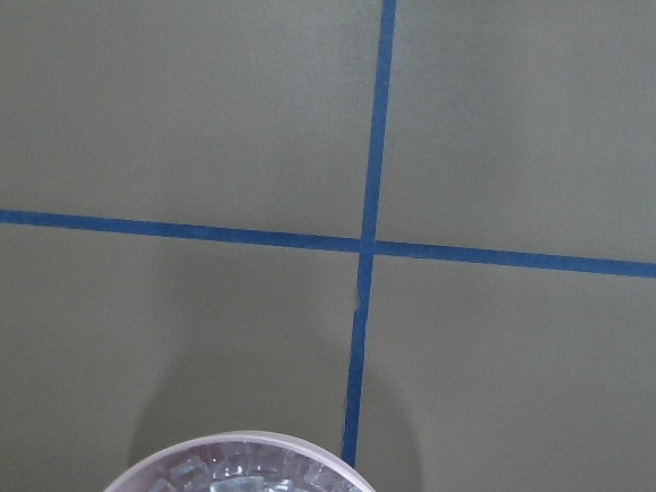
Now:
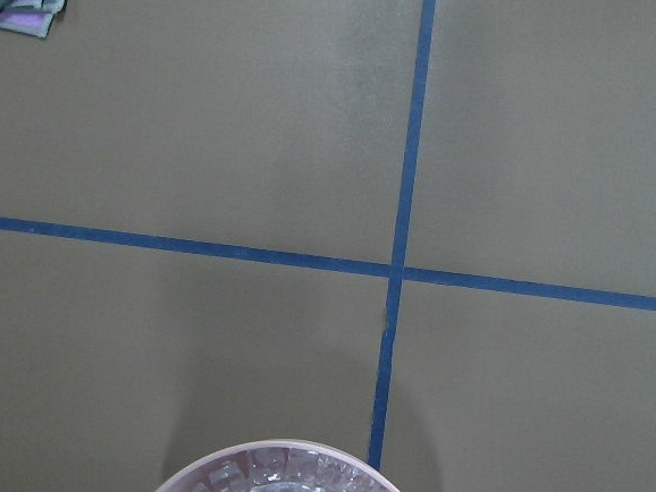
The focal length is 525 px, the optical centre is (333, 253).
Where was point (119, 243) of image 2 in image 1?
[71, 227]
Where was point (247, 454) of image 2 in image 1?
[206, 447]
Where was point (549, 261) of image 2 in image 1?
[532, 228]
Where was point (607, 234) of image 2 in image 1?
[595, 196]
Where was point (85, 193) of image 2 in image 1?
[33, 175]
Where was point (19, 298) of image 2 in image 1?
out of view
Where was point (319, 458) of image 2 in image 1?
[284, 450]
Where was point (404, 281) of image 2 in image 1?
[376, 256]
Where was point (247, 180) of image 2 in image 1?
[204, 154]
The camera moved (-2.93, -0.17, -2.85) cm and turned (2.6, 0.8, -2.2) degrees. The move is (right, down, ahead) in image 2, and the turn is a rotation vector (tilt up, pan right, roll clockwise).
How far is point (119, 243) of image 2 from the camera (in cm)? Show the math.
Match in image 1: (71, 227)
Lens distortion: small
Without the rotation = (71, 227) rotated by (-2.6, -0.8, 2.2) degrees = (63, 241)
Parallax in x = 63 − 119 = -56 px
Pixels from centre = 63 − 333 = -270 px
Depth = (focal length × move right − pixels from centre × move ahead) / parallax = (525 × (-2.93) − (-270) × (-2.85)) / (-56) = (-1538.25 − 769.5) / (-56) = -2307.75 / (-56) = 41.2 cm
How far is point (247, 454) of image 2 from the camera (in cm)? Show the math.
Match in image 1: (206, 447)
Lens distortion: small
Without the rotation = (206, 447) rotated by (-2.6, -0.8, 2.2) degrees = (188, 470)
Parallax in x = 188 − 247 = -59 px
Pixels from centre = 188 − 333 = -145 px
Depth = (focal length × move right − pixels from centre × move ahead) / parallax = (525 × (-2.93) − (-145) × (-2.85)) / (-59) = (-1538.25 − 413.25) / (-59) = -1951.5 / (-59) = 33.1 cm
